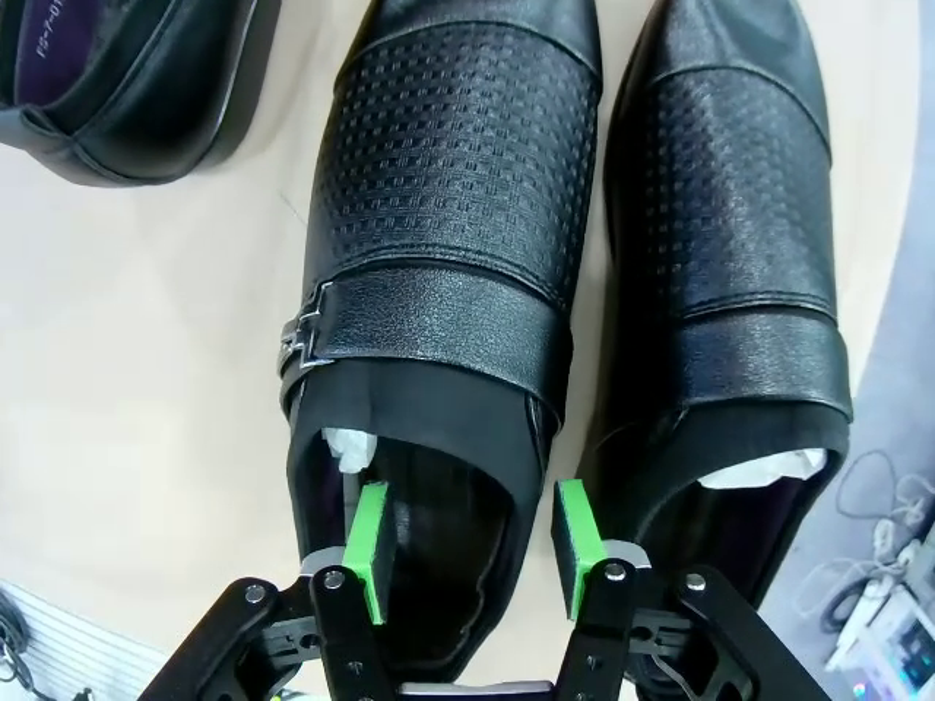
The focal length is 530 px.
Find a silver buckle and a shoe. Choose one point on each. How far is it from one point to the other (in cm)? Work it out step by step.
Silver buckle: at (300, 332), depth ~ 12.7 cm
Shoe: at (427, 358), depth ~ 11.2 cm
Offset in the image plane ~ 3.3 cm
Depth offset = 12.7 - 11.2 = 1.5 cm
Distance = sqrt(offset in the image plane**2 + depth offset**2) = sqrt(3.3**2 + 1.5**2) = 3.6 cm
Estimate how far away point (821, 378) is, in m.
0.110
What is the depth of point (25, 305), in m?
0.204
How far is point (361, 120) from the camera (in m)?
0.138
